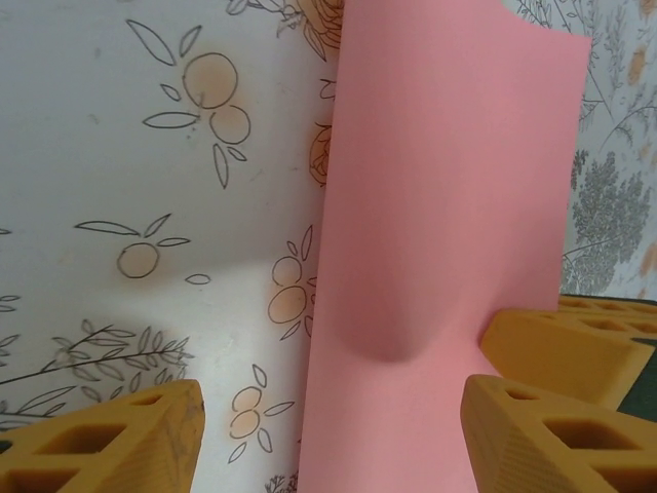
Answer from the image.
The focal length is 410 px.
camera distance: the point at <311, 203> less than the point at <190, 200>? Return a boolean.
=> false
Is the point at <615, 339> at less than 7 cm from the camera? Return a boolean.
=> false
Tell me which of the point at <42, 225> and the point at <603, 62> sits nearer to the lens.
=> point at <42, 225>
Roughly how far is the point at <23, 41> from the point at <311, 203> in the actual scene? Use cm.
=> 6.9
